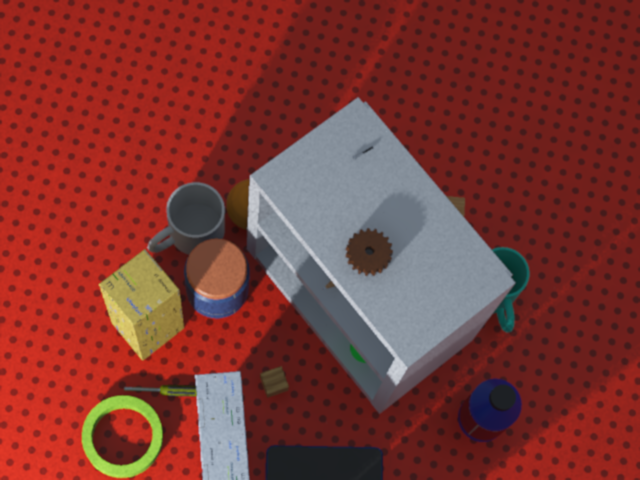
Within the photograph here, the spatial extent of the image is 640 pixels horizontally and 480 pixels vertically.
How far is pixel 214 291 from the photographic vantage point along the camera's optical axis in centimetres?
174.4

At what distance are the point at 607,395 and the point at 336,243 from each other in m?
0.49

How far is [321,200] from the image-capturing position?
1590 mm

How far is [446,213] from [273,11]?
51.7 centimetres

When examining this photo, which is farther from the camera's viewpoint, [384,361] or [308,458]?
[308,458]

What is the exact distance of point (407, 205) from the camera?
1595 millimetres

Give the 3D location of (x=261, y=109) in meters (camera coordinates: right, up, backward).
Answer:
(-0.079, 0.177, -1.930)

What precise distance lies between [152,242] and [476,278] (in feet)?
1.47

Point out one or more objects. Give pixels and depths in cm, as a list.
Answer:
- screwdriver (169,390): 179.8 cm
- gear (365,259): 155.9 cm

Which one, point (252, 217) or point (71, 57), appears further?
point (71, 57)

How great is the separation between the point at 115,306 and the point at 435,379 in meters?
0.44

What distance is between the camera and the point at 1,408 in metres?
1.79

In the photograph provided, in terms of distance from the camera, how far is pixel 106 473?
5.794 ft

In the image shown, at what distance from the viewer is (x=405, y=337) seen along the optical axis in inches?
61.07

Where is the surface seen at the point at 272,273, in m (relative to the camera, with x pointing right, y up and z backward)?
(-0.062, -0.043, -1.846)

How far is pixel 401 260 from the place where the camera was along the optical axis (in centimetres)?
157.6

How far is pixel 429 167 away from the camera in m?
1.92

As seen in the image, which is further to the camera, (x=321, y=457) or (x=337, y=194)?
(x=321, y=457)
